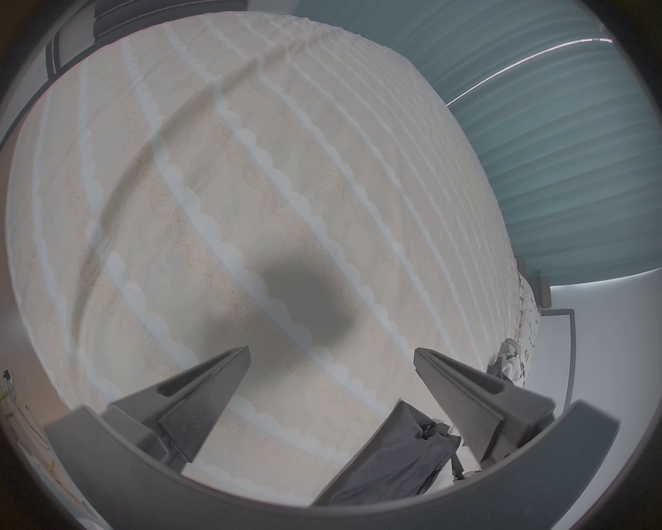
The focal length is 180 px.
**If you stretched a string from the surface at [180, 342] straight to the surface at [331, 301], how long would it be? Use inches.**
5.1 inches

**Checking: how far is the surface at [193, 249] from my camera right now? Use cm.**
11.4 centimeters

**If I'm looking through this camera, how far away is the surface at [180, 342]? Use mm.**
100 millimeters

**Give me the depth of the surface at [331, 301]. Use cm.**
16.5 centimeters

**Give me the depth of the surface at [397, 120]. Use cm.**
28.4 centimeters

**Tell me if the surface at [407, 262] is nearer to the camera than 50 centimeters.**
yes

